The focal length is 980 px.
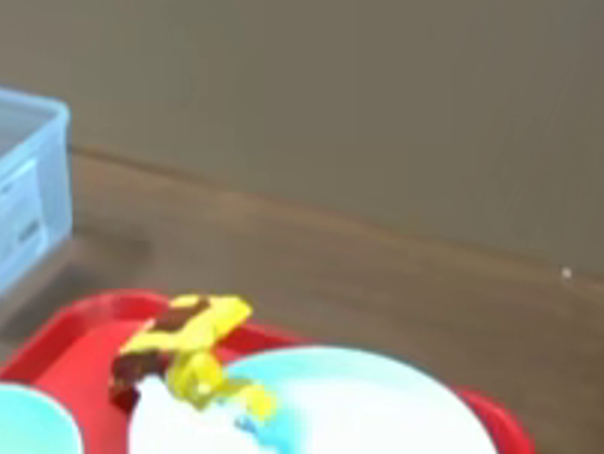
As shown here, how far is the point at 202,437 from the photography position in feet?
1.590

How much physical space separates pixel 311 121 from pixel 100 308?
195 mm

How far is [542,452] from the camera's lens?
0.530 metres

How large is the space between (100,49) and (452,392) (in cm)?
37.7

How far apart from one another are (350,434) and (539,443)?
0.334ft

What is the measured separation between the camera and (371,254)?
676 millimetres

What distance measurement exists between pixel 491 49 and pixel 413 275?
0.516 feet

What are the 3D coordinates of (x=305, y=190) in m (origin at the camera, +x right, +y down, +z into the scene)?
(0.001, -0.027, 0.719)

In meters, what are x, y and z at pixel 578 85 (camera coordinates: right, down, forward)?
(0.163, -0.084, 0.585)

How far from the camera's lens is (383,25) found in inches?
24.38

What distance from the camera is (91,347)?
60.1cm

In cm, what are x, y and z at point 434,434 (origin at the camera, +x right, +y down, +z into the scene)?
(6.9, 11.0, 52.4)

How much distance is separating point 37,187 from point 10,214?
0.028m

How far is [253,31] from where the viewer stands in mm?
664

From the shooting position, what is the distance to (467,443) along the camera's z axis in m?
0.511

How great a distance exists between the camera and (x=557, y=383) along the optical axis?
572 mm

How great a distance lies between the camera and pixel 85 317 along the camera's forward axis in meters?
0.611
